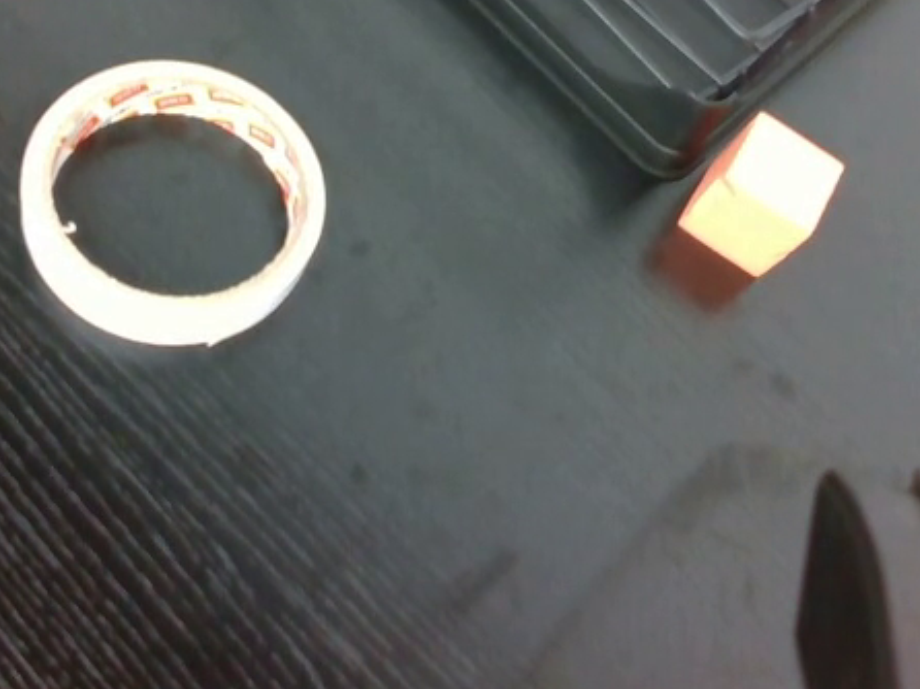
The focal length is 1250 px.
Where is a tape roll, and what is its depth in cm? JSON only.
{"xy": [168, 87], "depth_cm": 41.8}
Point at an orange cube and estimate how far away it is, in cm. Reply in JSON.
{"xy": [760, 201], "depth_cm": 43.7}
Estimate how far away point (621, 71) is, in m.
0.464
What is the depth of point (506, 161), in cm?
45.8
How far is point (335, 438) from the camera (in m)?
0.390
